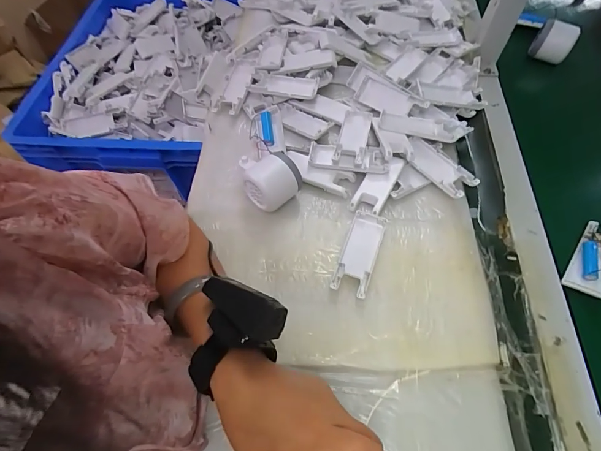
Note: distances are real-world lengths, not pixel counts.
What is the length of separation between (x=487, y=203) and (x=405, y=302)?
183 millimetres

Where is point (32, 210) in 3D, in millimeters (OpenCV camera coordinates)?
(-138, -8, 178)

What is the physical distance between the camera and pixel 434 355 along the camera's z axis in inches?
13.57

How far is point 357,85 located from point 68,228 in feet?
1.488

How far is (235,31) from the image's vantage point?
29.96 inches

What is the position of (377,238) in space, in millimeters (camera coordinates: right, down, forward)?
(90, 15, 402)

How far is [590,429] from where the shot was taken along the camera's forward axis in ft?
1.036

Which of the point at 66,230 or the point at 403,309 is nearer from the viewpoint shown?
the point at 66,230

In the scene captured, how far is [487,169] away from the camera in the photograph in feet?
1.504

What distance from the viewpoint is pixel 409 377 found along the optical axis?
336mm

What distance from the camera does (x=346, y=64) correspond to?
55.6 centimetres

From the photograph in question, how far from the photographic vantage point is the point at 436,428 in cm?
31.7

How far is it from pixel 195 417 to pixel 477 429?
25.5 centimetres

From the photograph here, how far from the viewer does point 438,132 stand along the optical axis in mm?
458

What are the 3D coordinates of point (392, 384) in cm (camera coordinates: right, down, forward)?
(8.9, 15.4, 33.4)

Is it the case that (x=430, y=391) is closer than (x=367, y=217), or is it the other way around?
(x=430, y=391)

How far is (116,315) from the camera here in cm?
23.5

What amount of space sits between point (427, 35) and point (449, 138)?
0.264 m

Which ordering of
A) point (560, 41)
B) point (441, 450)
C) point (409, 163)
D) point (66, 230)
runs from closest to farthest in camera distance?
1. point (66, 230)
2. point (441, 450)
3. point (409, 163)
4. point (560, 41)

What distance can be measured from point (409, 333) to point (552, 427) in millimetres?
147

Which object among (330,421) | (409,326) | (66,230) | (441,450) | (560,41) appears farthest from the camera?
(560,41)

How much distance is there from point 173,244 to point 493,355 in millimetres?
329

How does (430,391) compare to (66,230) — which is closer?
(66,230)
